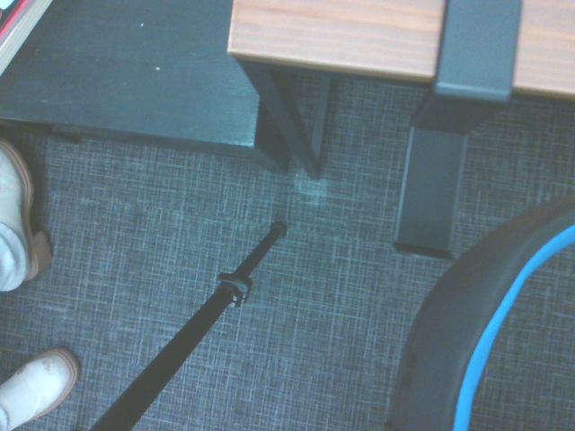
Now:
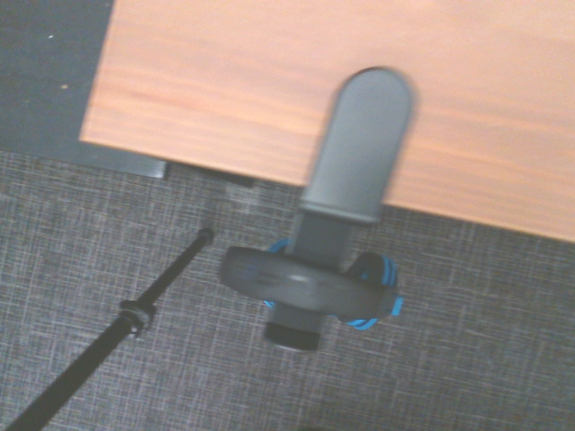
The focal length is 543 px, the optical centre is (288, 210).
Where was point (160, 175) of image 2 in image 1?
[252, 144]
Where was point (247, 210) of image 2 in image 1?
[316, 202]
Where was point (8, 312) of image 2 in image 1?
[96, 309]
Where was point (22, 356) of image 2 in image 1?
[112, 352]
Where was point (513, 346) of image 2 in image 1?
out of view
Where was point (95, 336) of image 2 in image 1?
[179, 330]
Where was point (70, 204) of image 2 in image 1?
[149, 204]
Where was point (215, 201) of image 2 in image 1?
[284, 195]
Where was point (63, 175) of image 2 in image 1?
[143, 177]
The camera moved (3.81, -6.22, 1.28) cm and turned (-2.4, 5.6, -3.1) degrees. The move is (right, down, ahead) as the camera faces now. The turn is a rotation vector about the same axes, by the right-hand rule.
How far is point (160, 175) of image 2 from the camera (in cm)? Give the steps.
Match in image 1: (252, 144)
Lens distortion: small
With the camera's turn undone = (252, 144) rotated by (2.4, -5.6, 3.1) degrees = (202, 117)
Parallax in y = 117 - 175 = -58 px
Pixels from centre = 117 - 210 = -93 px
Depth = (focal length × move down - pixels from centre × move ahead) / parallax = (543 × (-6.22) - (-93) × 1.28) / (-58) = (-3377.46 - (-119.04)) / (-58) = -3258.42 / (-58) = 56.2 cm
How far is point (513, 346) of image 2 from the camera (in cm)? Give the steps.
Match in image 1: out of view, so can't triangulate
Depth ≈ 100.1 cm
